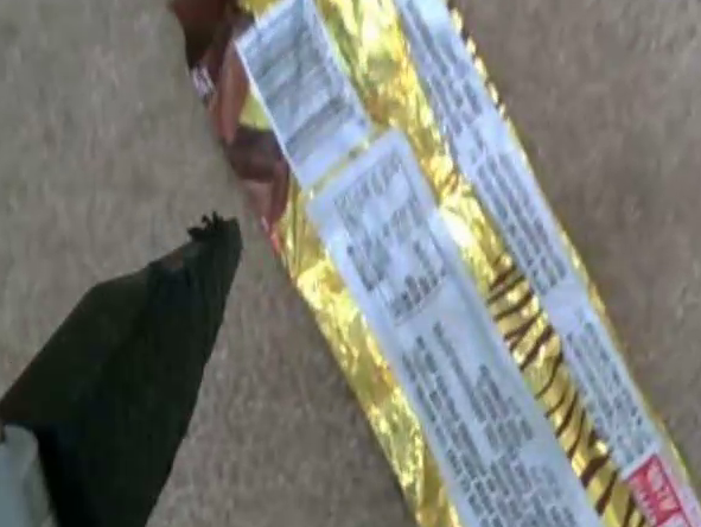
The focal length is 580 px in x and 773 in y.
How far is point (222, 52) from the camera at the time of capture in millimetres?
181

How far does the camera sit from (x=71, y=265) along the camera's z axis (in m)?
0.184

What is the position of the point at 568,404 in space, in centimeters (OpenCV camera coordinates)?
(6.6, 3.2, 16.7)

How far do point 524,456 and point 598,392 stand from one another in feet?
0.088

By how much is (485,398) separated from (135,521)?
4.18 inches

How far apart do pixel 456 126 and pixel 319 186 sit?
0.143 feet

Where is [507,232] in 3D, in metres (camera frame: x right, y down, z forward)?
(0.048, -0.007, 0.171)

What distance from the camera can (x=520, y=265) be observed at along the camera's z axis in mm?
171

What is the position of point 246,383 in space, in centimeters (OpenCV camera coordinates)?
(-3.0, 2.7, 18.0)

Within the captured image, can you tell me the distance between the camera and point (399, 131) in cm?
17.5

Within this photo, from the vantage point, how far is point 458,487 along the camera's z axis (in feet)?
0.561

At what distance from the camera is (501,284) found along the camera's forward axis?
171 mm

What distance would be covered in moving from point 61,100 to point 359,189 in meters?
0.092

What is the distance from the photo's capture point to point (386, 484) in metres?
0.176

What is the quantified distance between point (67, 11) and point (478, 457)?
0.527 ft

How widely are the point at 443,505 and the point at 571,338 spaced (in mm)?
54

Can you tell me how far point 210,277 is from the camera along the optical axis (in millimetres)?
116

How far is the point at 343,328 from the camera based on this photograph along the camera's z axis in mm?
176
